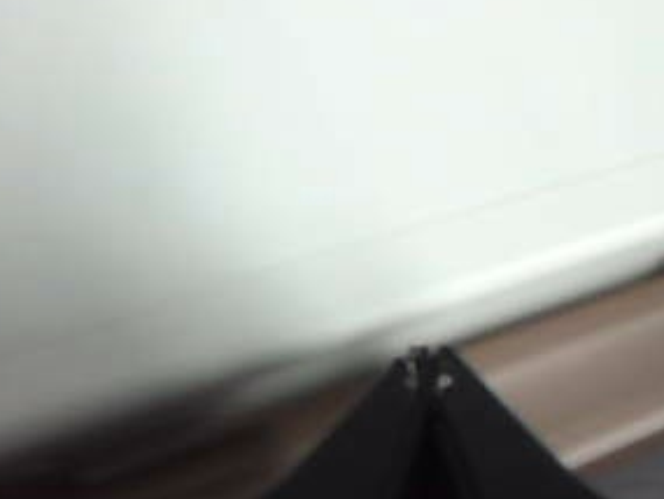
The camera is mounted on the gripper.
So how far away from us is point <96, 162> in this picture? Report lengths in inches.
6.3
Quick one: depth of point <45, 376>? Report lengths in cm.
14.2
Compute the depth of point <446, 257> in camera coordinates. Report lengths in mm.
162
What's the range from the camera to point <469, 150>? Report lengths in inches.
6.9
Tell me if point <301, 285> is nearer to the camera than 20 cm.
yep
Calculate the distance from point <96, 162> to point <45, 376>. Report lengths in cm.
3.5
